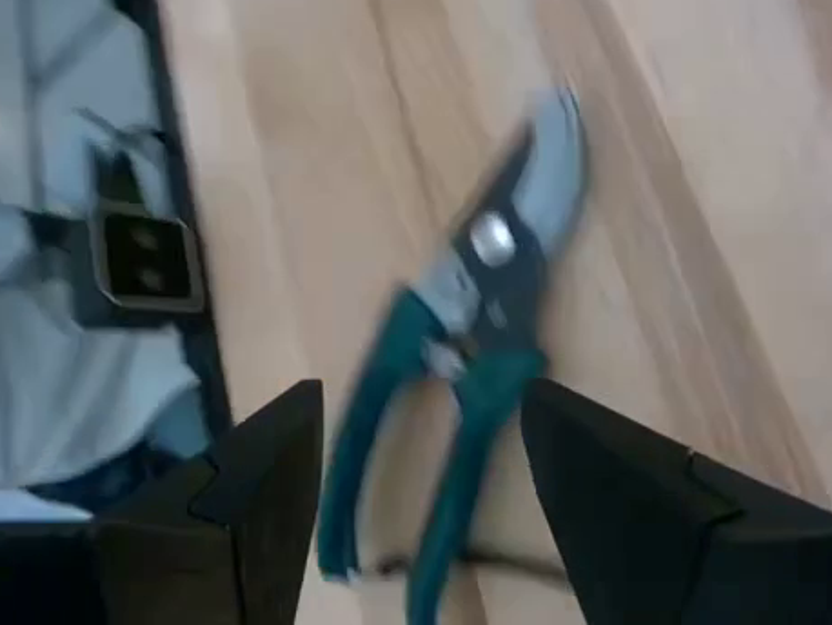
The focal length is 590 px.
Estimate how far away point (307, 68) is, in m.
0.239
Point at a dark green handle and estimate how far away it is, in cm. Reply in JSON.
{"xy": [395, 367], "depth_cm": 18.0}
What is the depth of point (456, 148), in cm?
19.5
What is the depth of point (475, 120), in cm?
19.2
